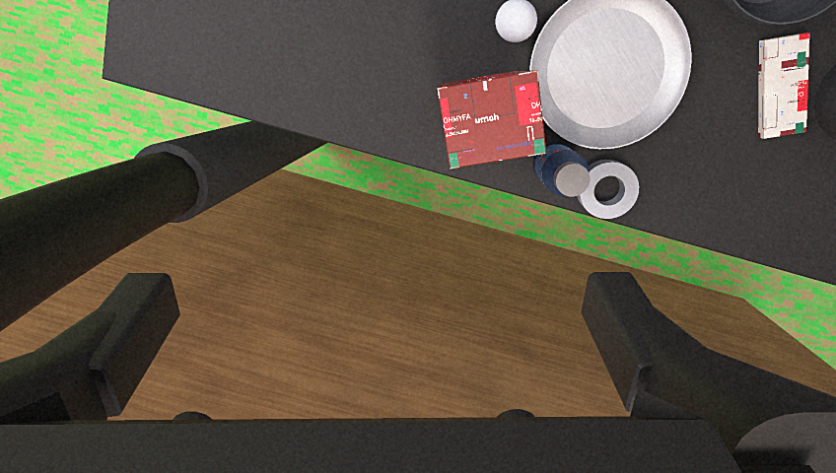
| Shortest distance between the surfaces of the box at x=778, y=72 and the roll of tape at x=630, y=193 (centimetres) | 13 |
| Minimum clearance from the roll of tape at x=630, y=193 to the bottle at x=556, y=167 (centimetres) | 1 |
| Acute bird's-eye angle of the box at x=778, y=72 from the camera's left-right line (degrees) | 80 |
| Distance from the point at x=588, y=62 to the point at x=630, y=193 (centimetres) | 14 |
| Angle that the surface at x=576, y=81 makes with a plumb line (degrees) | 90 |
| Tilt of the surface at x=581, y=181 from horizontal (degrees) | 0 |
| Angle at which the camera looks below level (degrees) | 73 |
